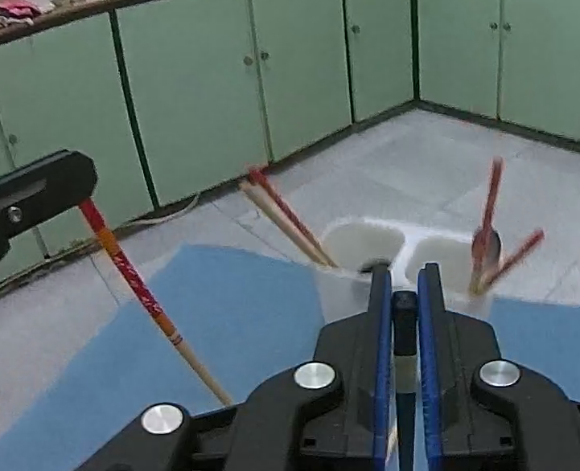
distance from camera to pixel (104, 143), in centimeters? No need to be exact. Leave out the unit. 150
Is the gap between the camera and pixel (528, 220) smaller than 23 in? no
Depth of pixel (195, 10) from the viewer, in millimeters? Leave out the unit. 1479
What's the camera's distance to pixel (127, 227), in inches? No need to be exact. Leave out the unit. 66
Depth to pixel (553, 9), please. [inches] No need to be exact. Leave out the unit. 60
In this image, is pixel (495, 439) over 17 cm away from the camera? no
